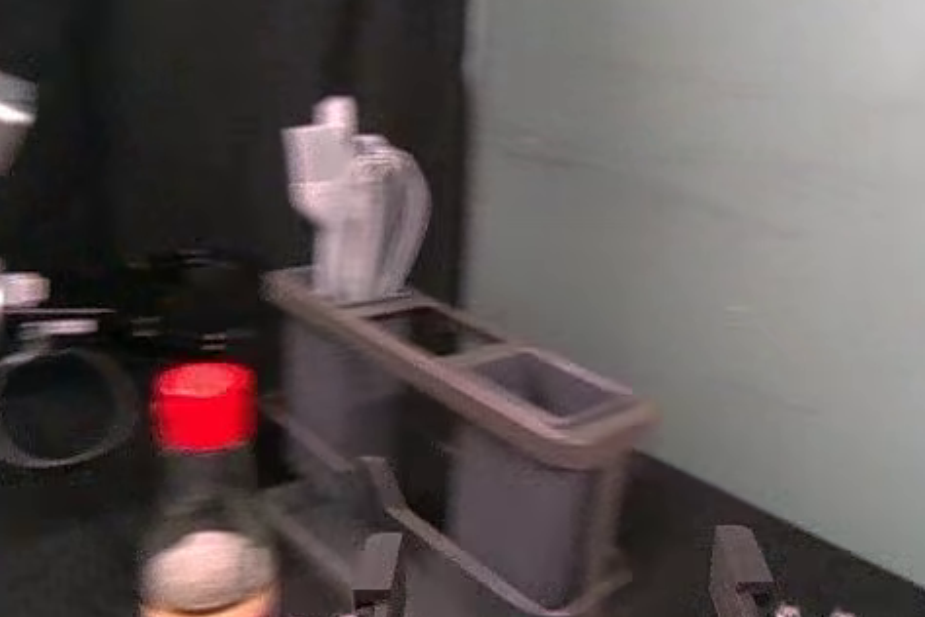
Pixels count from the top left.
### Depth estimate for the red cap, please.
around 0.271 m

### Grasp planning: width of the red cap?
around 0.036 m

